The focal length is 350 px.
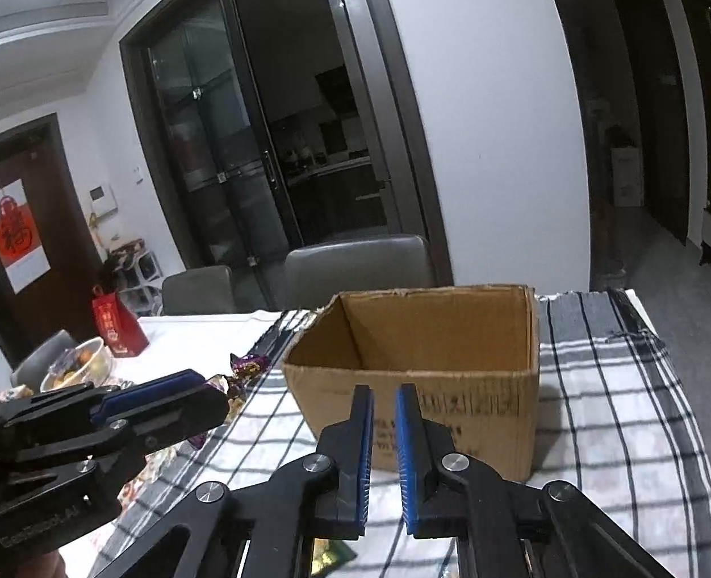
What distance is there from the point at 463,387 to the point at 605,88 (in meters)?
3.54

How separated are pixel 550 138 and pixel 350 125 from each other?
2.86m

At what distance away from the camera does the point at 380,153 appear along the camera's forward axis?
1.54 meters

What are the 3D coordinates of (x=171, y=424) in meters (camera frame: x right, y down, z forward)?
(-0.069, 0.049, 0.110)

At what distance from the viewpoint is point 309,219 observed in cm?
356.5

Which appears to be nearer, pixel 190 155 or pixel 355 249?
pixel 355 249

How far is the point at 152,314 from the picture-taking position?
1.98 meters

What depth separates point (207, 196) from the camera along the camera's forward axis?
183.9 cm

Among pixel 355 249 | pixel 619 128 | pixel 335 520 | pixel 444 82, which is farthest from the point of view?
pixel 619 128

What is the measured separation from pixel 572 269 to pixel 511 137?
1.918 ft

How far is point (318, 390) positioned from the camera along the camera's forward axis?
12.29 inches

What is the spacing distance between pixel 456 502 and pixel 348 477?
0.088ft

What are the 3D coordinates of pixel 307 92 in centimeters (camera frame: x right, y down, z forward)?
(-54.5, -209.0, 329.7)

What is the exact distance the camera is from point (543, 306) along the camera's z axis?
1.744 feet

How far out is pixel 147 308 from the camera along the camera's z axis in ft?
6.65

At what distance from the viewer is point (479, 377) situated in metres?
0.24

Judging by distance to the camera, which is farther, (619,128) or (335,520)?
(619,128)

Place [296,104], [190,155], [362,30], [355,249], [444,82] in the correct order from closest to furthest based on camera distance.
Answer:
[355,249] < [444,82] < [362,30] < [190,155] < [296,104]

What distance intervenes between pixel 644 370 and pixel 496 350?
0.22 metres

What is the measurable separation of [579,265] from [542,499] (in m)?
1.44

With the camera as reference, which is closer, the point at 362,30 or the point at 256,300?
the point at 362,30

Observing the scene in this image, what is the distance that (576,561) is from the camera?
0.04 m

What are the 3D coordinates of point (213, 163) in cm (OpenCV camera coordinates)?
(-78.5, -68.1, 172.0)
